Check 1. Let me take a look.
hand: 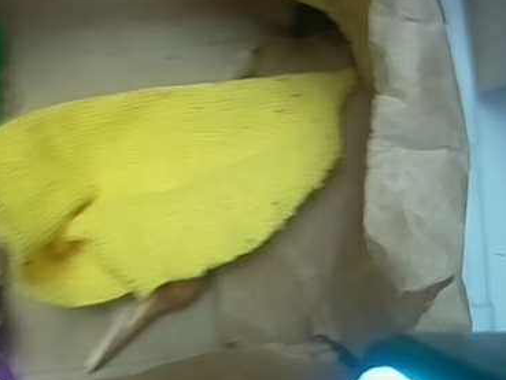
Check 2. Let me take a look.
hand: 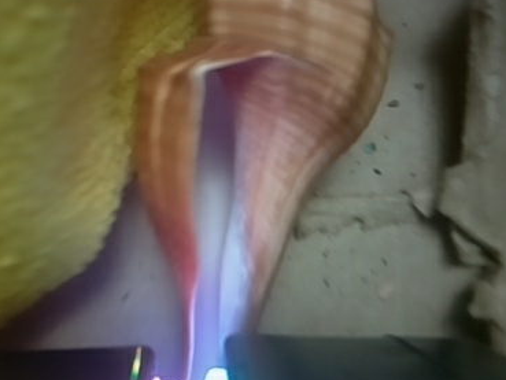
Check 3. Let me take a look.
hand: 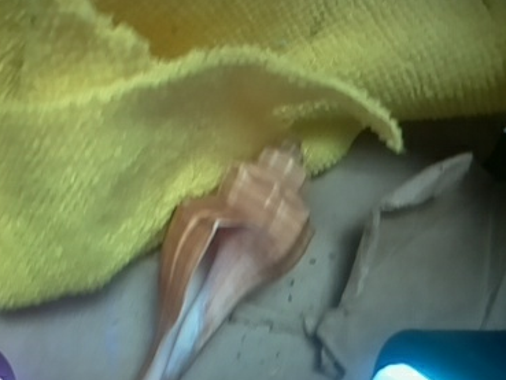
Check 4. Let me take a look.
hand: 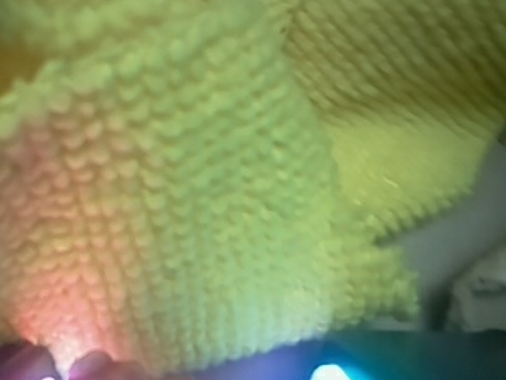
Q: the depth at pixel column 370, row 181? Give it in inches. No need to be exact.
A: 3 inches
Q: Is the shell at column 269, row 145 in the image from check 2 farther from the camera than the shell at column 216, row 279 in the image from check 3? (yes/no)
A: no
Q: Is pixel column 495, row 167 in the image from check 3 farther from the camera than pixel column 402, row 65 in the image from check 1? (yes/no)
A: yes
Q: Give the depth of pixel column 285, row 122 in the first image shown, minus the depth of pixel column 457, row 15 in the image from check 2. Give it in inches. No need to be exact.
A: 4 inches
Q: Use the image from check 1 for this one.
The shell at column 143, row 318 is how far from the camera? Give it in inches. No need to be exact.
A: 8 inches
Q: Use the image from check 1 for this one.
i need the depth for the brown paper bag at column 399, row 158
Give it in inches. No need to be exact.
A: 5 inches
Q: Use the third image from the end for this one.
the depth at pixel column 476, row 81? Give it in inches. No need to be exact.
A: 3 inches
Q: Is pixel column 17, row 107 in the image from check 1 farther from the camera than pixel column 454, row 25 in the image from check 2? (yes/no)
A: yes
